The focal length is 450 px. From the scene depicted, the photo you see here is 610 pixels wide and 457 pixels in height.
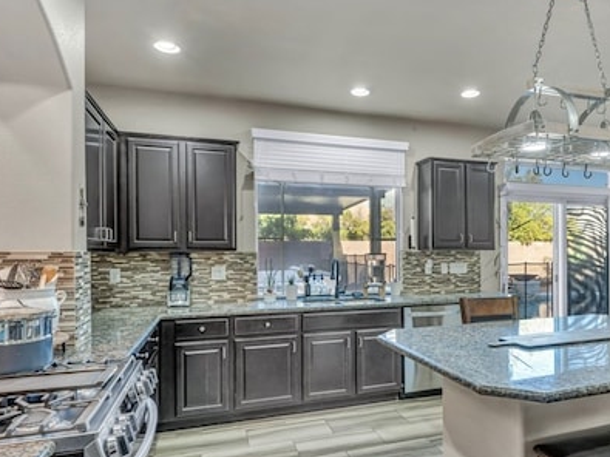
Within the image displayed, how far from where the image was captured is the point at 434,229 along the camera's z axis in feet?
14.5

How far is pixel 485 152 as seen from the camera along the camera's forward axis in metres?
2.34

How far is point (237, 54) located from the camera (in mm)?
3490

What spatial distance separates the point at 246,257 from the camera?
14.3 feet

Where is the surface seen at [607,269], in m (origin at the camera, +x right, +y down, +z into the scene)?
(4.15, 0.55, 5.54)

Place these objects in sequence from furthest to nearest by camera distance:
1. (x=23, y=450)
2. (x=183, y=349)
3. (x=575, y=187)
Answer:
(x=575, y=187) > (x=183, y=349) > (x=23, y=450)

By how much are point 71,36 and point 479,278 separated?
4.24 meters

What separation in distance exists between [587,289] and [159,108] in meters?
5.45

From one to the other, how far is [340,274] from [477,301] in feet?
6.66

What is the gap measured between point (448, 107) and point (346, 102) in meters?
1.04

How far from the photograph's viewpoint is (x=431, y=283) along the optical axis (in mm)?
4753

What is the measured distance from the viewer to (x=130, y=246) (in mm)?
3782

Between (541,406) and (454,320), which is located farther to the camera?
(454,320)

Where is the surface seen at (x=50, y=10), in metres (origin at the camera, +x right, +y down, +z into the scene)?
(-1.06, -0.92, 2.18)

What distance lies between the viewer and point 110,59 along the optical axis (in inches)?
144

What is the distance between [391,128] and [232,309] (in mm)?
2550

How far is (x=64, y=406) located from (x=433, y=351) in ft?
4.28

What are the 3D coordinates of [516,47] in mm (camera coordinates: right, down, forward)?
(1538, -1308, 3148)

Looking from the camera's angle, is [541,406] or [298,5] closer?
[541,406]

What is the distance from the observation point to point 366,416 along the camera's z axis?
353 cm

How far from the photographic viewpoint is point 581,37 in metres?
2.96

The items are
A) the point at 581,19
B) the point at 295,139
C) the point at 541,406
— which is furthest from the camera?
the point at 295,139
